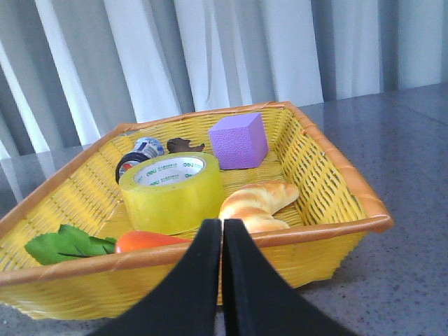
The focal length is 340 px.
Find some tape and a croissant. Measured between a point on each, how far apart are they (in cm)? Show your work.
Tape: pixel (171, 192), depth ≈ 33.5 cm
Croissant: pixel (258, 203), depth ≈ 30.6 cm
Gap across the image ≈ 8.2 cm
Depth gap = 33.5 − 30.6 = 2.9 cm
Total distance = √(gap across the image² + depth gap²) = √(8.2² + 2.9²) = 8.7 cm
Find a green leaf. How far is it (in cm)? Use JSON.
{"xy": [64, 243], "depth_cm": 26.6}
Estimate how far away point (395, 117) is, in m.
0.58
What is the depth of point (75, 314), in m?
0.24
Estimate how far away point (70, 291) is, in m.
0.22
